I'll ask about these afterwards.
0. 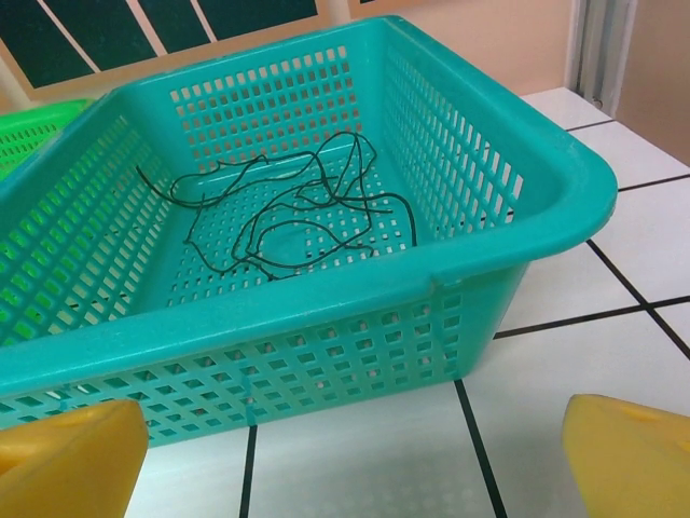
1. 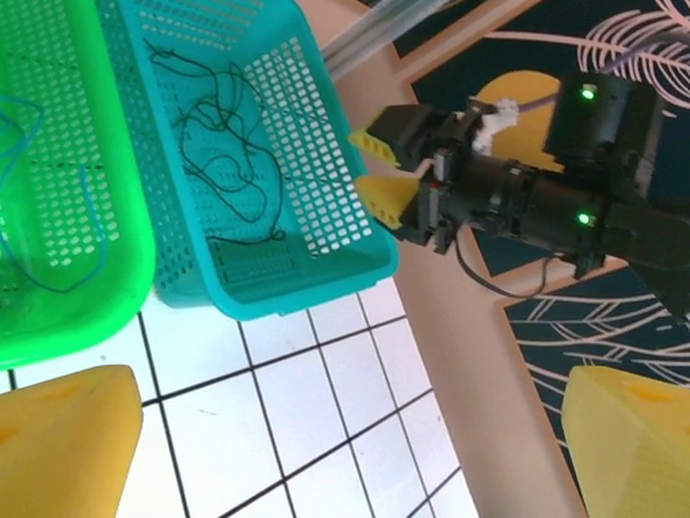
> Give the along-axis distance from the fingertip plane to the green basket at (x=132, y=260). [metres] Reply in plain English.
Approx. 0.22 m.
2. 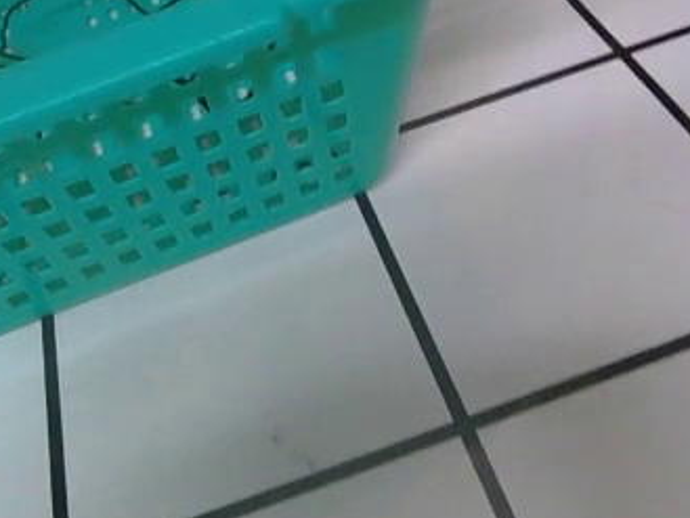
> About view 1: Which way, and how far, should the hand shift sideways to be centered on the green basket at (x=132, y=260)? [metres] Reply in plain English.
About 0.14 m left, I think.
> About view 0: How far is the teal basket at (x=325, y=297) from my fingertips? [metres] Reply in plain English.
I estimate 0.03 m.
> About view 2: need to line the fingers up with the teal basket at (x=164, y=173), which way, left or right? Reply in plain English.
The teal basket at (x=164, y=173)? left.
